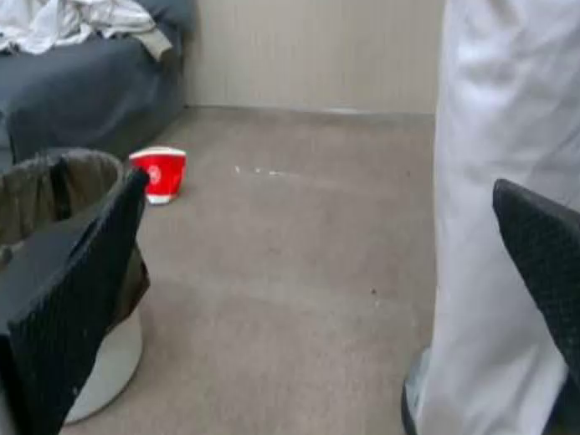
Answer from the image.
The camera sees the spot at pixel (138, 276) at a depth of 64 centimeters.
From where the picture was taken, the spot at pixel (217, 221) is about 103 centimeters away.
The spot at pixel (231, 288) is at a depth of 83 centimeters.
